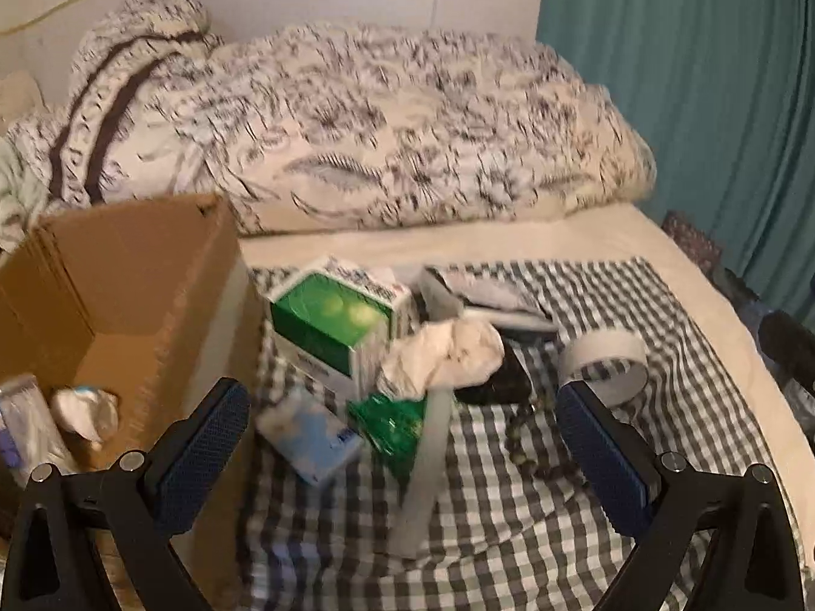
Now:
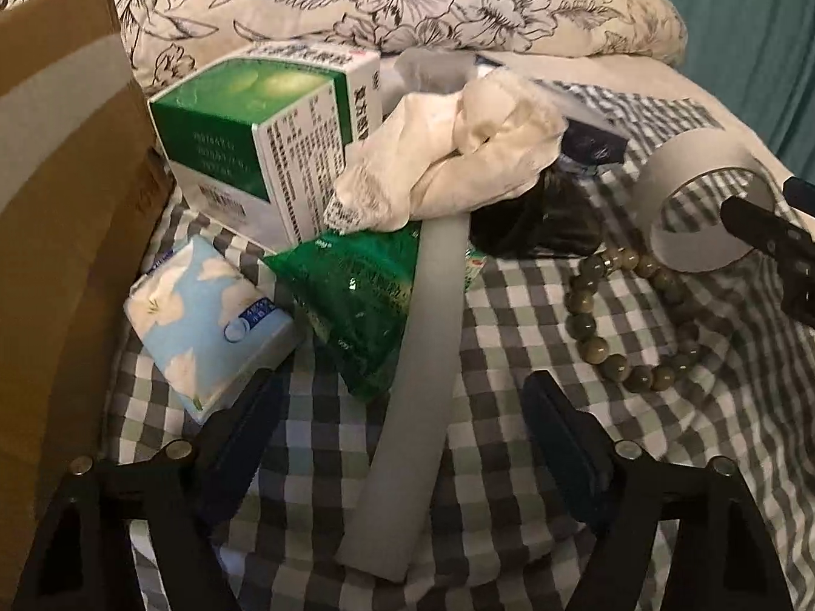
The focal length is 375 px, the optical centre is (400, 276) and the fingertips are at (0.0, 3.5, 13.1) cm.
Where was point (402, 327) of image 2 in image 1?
[417, 444]
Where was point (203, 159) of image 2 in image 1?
[307, 345]
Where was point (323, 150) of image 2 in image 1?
[378, 349]
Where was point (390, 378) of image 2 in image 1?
[410, 469]
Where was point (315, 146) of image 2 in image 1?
[375, 349]
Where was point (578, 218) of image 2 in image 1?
[517, 385]
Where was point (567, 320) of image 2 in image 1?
[505, 440]
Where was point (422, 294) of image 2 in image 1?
[427, 428]
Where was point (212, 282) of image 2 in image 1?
[317, 417]
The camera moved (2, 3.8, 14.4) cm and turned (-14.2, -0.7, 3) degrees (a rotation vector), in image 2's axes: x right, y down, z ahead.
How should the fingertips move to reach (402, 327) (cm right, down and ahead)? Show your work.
In image 1: (417, 444)
Lens distortion: too large to triangulate
Depth by eye ~ 13.6 cm
Right of the camera = (x - centre x) * depth / focal length = (402 - 400) * 13.6 / 375 = 0.1 cm
Down from the camera = (y - centre y) * depth / focal length = (327 - 276) * 13.6 / 375 = 1.8 cm
From the fingertips = (right, down, depth) - fingertips = (0.1, 1.8, 13.6) - (0.0, 3.5, 13.1) = (0.1, -1.7, 0.5) cm
Would closing now pinch that exact spot? maybe
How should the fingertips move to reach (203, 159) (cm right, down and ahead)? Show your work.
In image 1: (307, 345)
Lens distortion: too large to triangulate
Depth by eye ~ 14.3 cm
Right of the camera ~ -8.7 cm
Down from the camera ~ -5.2 cm
From the fingertips = (right, down, depth) - fingertips = (-8.7, -5.2, 14.3) - (0.0, 3.5, 13.1) = (-8.7, -8.7, 1.2) cm
Would closing now pinch that exact spot? no
